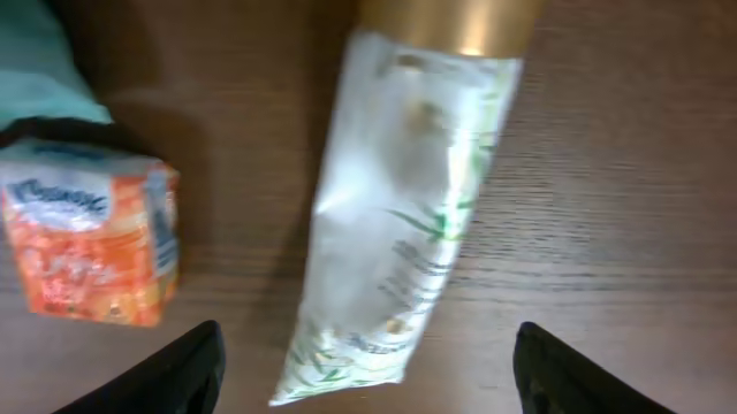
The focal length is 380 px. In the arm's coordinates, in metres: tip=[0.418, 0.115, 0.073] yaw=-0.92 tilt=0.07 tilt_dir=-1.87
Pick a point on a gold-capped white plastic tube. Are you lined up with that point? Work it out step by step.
Gold-capped white plastic tube: at (402, 231)
Where the gripper would land: (360, 237)
Offset right in the image ≈ 0.014 m
Offset up in the image ≈ 0.007 m
Image right, in the arm's axes = (cos(yaw), sin(yaw)) = (cos(-0.92), sin(-0.92)) = (0.606, -0.796)
Image up, in the arm's axes = (-sin(yaw), cos(yaw)) = (0.796, 0.606)
Move = offset right × image right + offset up × image up = 0.014 × (0.606, -0.796) + 0.007 × (0.796, 0.606) = (0.014, -0.007) m
Target = tip + move = (0.418, 0.115) + (0.014, -0.007) = (0.432, 0.108) m
Distance to move = √(0.014² + (-0.007)²) = 0.016 m
Lined up (within 0.02 m)? 0.016 < 0.02, so yes
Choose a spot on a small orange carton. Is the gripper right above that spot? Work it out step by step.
Small orange carton: at (92, 243)
Where the gripper would land: (360, 237)
Offset right in the image ≈ -0.104 m
Offset up in the image ≈ -0.004 m
Image right, in the arm's axes = (cos(yaw), sin(yaw)) = (cos(-0.92), sin(-0.92)) = (0.606, -0.796)
Image up, in the arm's axes = (-sin(yaw), cos(yaw)) = (0.796, 0.606)
Move = offset right × image right + offset up × image up = -0.104 × (0.606, -0.796) + (-0.004) × (0.796, 0.606) = (-0.066, 0.080) m
Target = tip + move = (0.418, 0.115) + (-0.066, 0.080) = (0.352, 0.195) m
Distance to move = √((-0.066)² + 0.080²) = 0.104 m
Lined up (within 0.02 m)? 0.104 ≥ 0.02, so no
